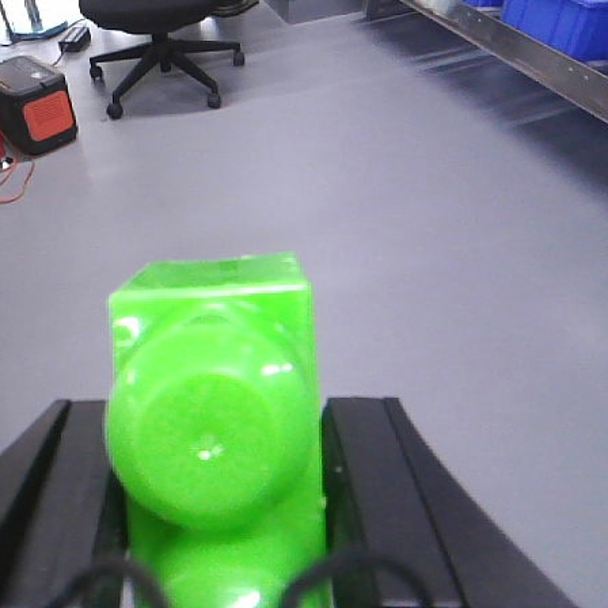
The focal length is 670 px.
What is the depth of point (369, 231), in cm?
188.1
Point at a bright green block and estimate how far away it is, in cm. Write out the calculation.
Pixel: (211, 365)
Endpoints: (105, 439), (320, 428)
Span in the image = √((320 − 105)² + (439 − 428)²) = 215 px
True span ≈ 2.8 cm
Depth = focal length × true span / span in the image = 670 × 2.8 / 215 = 8.7 cm
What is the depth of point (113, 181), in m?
2.191
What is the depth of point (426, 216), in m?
1.908
